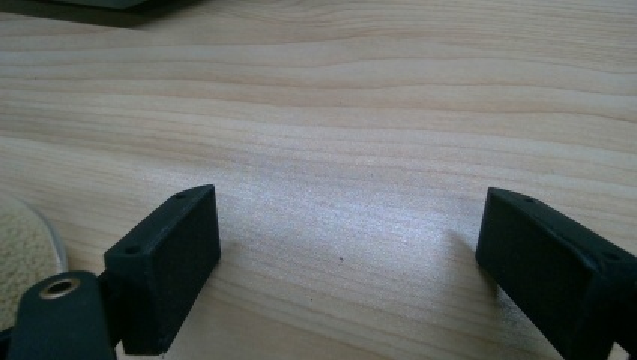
Quick check: how far is the bench at (361, 113) from point (332, 336) (mm)?
96 mm
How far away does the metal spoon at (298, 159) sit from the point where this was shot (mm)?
not in view
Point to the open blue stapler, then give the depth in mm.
no open blue stapler visible
Has point (316, 129) got more than 70 mm of space between it and the camera? Reply YES or NO.
YES
